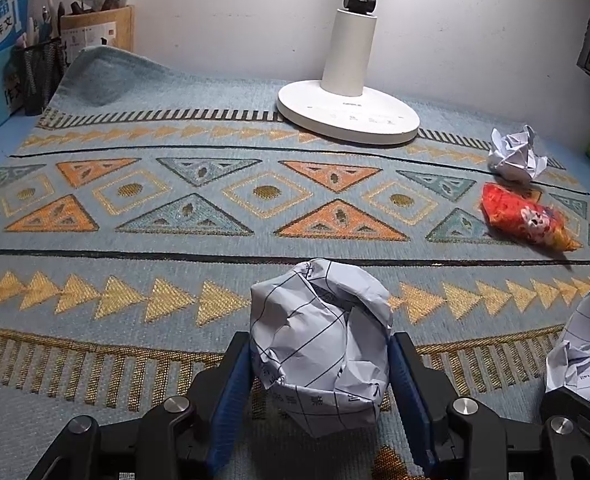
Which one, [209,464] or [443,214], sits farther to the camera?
[443,214]

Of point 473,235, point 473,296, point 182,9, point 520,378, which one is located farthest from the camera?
point 182,9

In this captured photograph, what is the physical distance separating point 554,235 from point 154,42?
1.564 feet

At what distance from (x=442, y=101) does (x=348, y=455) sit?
18.36 inches

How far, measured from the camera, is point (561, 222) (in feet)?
0.701

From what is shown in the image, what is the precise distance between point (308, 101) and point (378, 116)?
7.2 cm

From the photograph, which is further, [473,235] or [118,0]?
[118,0]

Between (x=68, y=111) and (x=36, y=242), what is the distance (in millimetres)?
219

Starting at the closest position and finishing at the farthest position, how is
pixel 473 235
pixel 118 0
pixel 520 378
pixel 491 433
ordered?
1. pixel 491 433
2. pixel 520 378
3. pixel 473 235
4. pixel 118 0

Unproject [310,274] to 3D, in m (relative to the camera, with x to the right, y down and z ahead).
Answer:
(0.005, 0.011, 0.112)

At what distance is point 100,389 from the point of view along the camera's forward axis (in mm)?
116

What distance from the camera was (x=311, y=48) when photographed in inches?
14.99

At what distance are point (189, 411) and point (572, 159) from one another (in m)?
0.626

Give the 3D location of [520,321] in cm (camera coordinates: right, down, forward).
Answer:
(13.2, 4.7, 16.4)

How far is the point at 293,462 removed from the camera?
106 millimetres

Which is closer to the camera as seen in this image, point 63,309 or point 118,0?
point 63,309

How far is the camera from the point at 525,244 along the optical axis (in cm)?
22.0

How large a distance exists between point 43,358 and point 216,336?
0.088m

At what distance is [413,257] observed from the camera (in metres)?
0.195

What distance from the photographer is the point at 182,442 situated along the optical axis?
0.215 feet

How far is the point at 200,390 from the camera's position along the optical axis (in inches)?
3.25

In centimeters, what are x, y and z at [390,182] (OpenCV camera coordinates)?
(7.4, -4.5, 25.5)

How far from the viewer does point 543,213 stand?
0.696 feet
